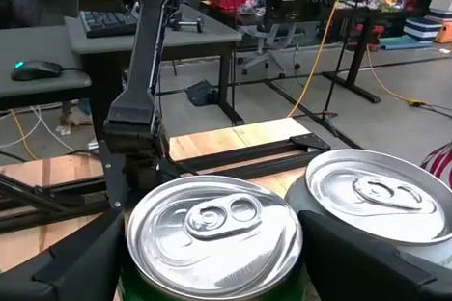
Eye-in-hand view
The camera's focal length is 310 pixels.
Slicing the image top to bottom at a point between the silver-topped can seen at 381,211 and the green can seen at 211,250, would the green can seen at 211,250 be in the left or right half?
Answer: left
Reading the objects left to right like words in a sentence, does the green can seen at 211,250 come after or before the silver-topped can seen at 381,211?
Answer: before
